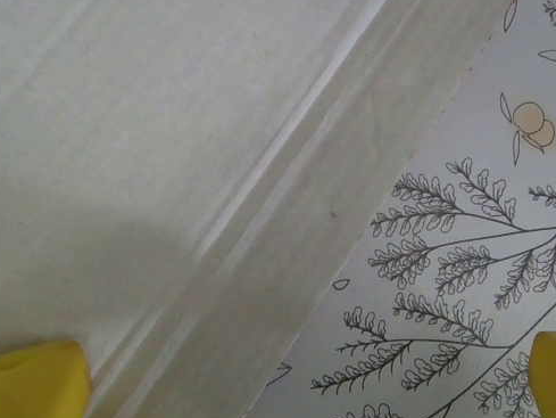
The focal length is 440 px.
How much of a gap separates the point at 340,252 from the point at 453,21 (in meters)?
0.070

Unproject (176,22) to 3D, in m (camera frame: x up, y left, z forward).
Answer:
(0.046, 0.025, 0.108)

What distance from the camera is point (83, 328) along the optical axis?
0.100 meters

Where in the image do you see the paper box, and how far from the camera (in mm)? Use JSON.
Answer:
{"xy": [100, 126], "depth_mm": 104}

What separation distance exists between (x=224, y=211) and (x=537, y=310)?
0.275 feet

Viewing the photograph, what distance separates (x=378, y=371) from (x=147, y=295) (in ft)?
0.187

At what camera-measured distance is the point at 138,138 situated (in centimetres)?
10.5

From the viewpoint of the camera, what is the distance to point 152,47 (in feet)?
0.351

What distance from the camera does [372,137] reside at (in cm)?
11.1

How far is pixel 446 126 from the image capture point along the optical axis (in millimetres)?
114

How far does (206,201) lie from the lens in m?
0.105

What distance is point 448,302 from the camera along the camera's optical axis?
109 mm

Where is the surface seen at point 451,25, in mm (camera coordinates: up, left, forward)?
(50, -47, 116)

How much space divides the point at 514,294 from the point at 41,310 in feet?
0.371

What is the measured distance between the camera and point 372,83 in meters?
0.112
